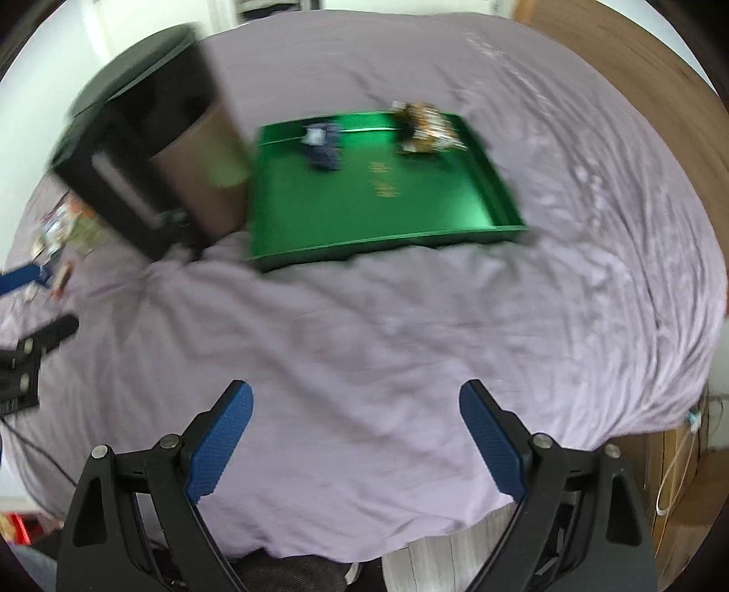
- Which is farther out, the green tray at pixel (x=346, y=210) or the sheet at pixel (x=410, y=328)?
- The green tray.
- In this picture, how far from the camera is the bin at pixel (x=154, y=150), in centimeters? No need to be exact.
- Approximately 15 centimeters.
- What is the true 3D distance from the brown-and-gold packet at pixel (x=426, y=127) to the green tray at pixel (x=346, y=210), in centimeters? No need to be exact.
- Approximately 15 centimeters.
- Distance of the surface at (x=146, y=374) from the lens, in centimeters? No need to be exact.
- Approximately 22 centimeters.
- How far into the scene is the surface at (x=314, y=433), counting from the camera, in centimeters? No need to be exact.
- Approximately 21 centimeters.
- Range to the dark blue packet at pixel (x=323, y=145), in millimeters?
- Approximately 302 millimeters.
